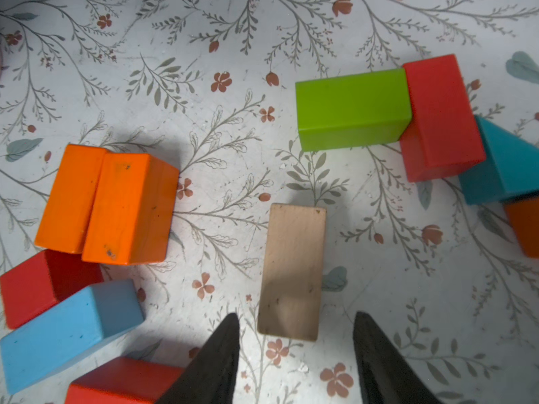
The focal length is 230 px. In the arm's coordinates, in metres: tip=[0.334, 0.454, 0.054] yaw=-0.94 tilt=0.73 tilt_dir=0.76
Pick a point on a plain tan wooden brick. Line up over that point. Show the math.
Plain tan wooden brick: at (292, 269)
Spot straight below the gripper: (303, 320)
Error right in the image ~ -0.005 m
Error up in the image ~ 0.021 m
Image right, in the arm's axes = (cos(yaw), sin(yaw)) = (cos(-0.94), sin(-0.94)) = (0.590, -0.808)
Image up, in the arm's axes = (-sin(yaw), cos(yaw)) = (0.808, 0.590)
Move = error right * image right + error up * image up = -0.005 * (0.590, -0.808) + 0.021 * (0.808, 0.590) = (0.014, 0.016) m
Target = tip + move = (0.334, 0.454) + (0.014, 0.016) = (0.348, 0.470) m
Length of the move = sqrt(0.014**2 + 0.016**2) = 0.021 m
Lined up before the move (within 0.02 m)? 0.021 >= 0.02, so no
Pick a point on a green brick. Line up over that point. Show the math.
Green brick: at (352, 109)
Spot straight below the gripper: (303, 320)
Error right in the image ~ 0.027 m
Error up in the image ~ 0.099 m
Image right, in the arm's axes = (cos(yaw), sin(yaw)) = (cos(-0.94), sin(-0.94)) = (0.590, -0.808)
Image up, in the arm's axes = (-sin(yaw), cos(yaw)) = (0.808, 0.590)
Move = error right * image right + error up * image up = 0.027 * (0.590, -0.808) + 0.099 * (0.808, 0.590) = (0.096, 0.037) m
Target = tip + move = (0.334, 0.454) + (0.096, 0.037) = (0.430, 0.491) m
Length of the move = sqrt(0.096**2 + 0.037**2) = 0.103 m
Lined up before the move (within 0.02 m)? 0.103 >= 0.02, so no
